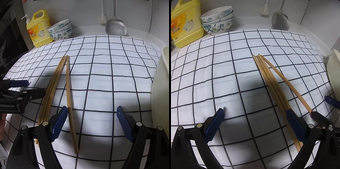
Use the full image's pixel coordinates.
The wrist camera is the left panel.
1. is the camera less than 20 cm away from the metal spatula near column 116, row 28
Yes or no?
no
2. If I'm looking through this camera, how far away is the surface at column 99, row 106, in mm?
123 mm
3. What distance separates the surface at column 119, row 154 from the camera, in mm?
70 mm
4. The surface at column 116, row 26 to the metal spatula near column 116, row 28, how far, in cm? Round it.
1 cm
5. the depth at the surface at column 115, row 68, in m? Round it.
0.17 m
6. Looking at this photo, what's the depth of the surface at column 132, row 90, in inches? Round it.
5 in
